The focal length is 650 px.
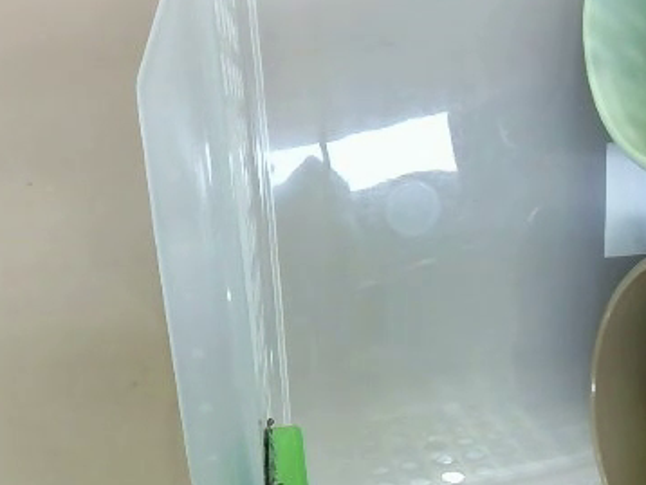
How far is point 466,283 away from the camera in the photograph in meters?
0.21

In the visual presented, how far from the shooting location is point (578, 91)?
7.76 inches

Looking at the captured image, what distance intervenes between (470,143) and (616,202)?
0.06 metres

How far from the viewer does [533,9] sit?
7.52 inches

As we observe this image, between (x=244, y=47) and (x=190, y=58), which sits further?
(x=244, y=47)

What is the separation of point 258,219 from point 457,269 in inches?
2.57

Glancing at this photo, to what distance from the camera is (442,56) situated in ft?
0.63

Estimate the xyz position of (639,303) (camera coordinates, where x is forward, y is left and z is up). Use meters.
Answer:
(0.190, -0.100, -0.018)

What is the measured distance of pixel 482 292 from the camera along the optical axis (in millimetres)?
210

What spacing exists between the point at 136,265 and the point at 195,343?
11.3cm

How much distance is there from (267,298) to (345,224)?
0.03 m

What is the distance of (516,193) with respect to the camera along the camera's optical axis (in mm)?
203

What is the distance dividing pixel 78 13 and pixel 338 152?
0.09 meters

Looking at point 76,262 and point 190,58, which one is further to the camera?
point 76,262

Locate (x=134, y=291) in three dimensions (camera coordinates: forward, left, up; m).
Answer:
(0.209, 0.062, -0.016)

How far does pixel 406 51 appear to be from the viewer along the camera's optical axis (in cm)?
19.2

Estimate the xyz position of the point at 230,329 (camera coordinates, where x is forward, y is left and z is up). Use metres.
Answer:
(0.106, 0.015, -0.014)

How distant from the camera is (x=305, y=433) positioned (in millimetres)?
215

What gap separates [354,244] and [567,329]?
8.0 centimetres

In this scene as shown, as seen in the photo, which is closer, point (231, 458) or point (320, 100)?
point (231, 458)

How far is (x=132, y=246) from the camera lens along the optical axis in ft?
0.67
